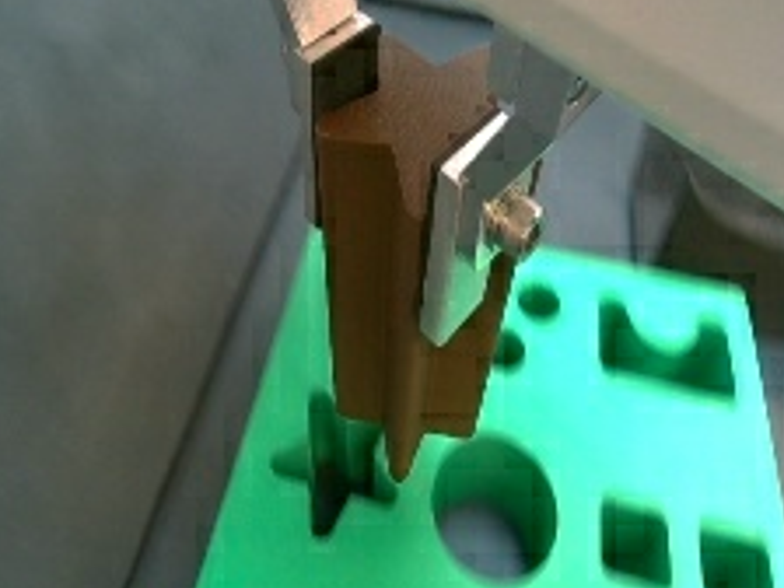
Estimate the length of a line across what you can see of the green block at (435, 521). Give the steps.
Real size ≈ 23.4 cm
Edge pixels: (218, 521), (782, 521)
Size in the image = 782 - 218 = 564 px
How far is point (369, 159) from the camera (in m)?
0.131
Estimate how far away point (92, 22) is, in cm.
30.0
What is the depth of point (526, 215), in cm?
10.7
